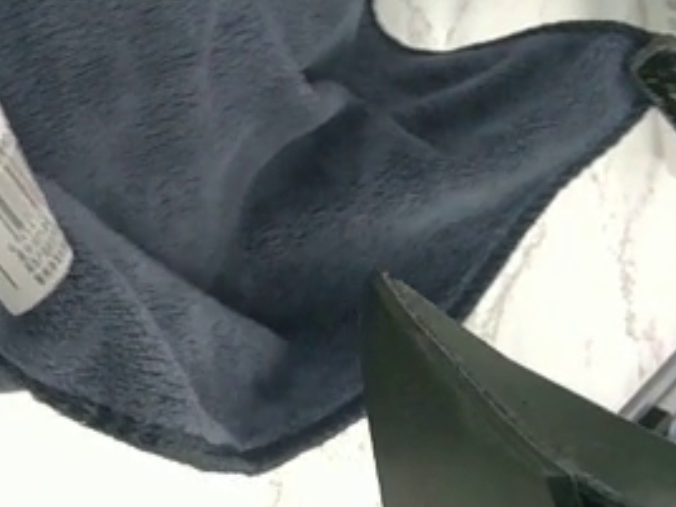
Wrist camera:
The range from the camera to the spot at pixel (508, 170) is 26 cm.
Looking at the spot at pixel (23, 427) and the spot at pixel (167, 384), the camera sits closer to the spot at pixel (167, 384).
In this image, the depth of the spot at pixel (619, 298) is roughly 55 cm.
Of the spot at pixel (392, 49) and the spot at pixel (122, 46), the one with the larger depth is the spot at pixel (392, 49).
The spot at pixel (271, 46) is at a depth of 21 cm.
